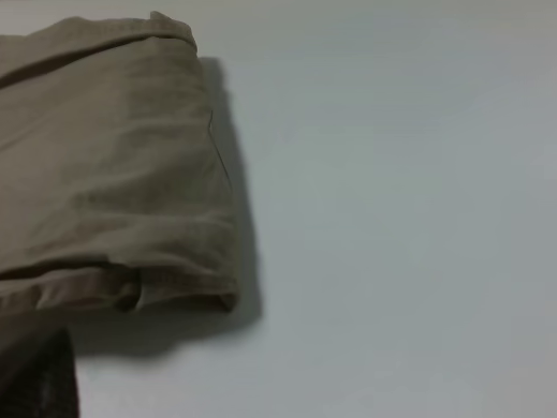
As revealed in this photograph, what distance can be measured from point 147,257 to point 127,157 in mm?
94

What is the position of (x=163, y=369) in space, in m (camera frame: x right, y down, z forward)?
(-0.070, 0.097, 0.399)

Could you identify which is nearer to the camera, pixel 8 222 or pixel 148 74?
pixel 8 222

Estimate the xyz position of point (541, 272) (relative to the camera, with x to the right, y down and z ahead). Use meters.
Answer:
(0.172, 0.042, 0.420)

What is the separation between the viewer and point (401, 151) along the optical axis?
19.67 inches

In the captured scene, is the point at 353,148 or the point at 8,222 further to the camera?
the point at 353,148

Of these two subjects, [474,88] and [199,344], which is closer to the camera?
[199,344]

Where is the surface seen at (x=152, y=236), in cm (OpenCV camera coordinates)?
(-7.3, 1.6, 37.8)

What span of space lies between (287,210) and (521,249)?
164mm

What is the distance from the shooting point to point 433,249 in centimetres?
43.8

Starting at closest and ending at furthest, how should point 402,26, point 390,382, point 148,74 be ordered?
point 390,382 → point 148,74 → point 402,26

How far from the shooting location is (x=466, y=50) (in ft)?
1.874

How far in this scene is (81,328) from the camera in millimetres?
421

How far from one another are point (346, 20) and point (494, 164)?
0.219 metres

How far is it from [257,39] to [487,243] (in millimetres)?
297

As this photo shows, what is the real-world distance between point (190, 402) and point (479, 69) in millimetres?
367

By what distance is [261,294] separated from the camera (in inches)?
16.78

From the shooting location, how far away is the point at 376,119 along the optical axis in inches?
20.65

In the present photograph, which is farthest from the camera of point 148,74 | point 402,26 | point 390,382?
point 402,26

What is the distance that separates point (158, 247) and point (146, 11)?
0.354 metres

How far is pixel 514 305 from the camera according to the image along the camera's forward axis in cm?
40.6

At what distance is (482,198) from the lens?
46.3cm

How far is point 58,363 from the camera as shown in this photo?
0.112 metres
